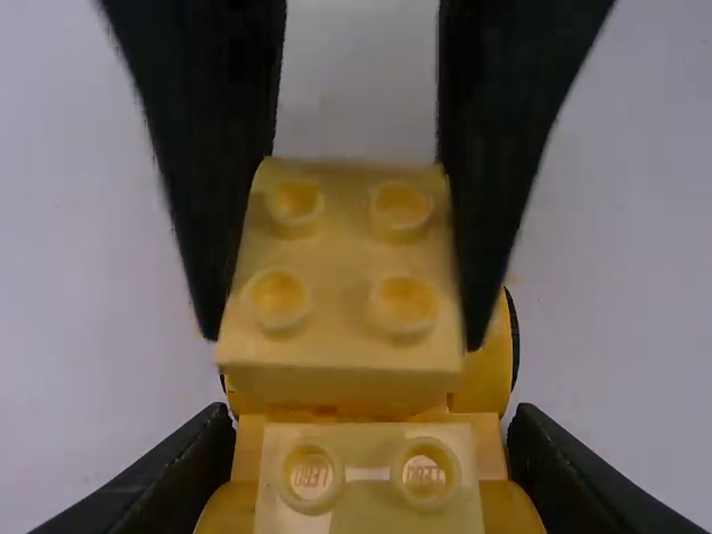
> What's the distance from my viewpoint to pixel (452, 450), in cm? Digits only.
6.6
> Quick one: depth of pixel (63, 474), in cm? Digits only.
10.4
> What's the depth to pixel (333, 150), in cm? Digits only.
15.7
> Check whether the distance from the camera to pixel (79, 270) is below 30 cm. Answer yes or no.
yes
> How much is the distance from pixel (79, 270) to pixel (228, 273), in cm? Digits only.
9.4
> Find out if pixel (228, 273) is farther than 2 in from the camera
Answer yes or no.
yes
